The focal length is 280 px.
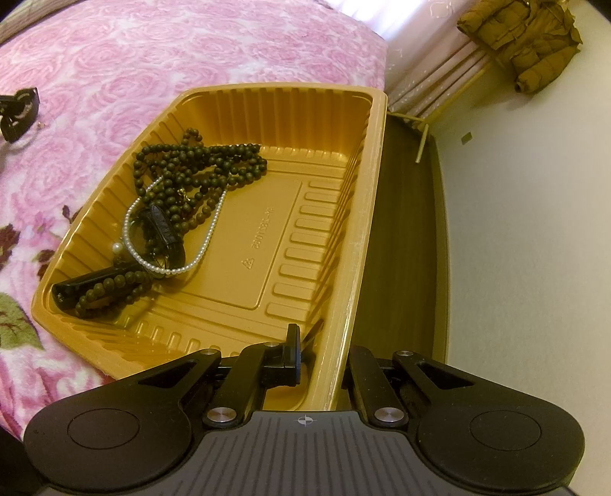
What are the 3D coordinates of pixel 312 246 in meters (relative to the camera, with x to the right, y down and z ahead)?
(0.006, -0.013, 0.235)

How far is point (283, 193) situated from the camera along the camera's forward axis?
0.263 m

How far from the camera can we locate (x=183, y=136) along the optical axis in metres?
0.265

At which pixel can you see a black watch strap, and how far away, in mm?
(92,281), 168 mm

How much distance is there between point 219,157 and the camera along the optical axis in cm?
26.5

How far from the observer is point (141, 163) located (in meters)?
0.215

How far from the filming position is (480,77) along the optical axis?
128.2cm

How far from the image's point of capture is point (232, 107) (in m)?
0.268

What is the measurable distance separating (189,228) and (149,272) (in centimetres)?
6.1

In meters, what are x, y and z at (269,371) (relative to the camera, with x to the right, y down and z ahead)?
(-0.011, 0.035, 0.087)

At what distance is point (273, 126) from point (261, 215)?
0.343ft

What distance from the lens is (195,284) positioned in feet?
0.735

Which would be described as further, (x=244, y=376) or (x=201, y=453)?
(x=244, y=376)

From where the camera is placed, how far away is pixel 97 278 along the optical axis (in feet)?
0.566

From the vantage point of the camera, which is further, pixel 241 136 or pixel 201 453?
pixel 241 136

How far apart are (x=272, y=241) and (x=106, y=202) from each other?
0.491ft

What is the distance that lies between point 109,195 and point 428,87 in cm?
199.0

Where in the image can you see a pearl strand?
(206, 243)

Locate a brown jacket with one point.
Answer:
[522,42]

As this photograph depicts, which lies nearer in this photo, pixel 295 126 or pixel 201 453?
pixel 201 453

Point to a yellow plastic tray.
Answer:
(358, 213)
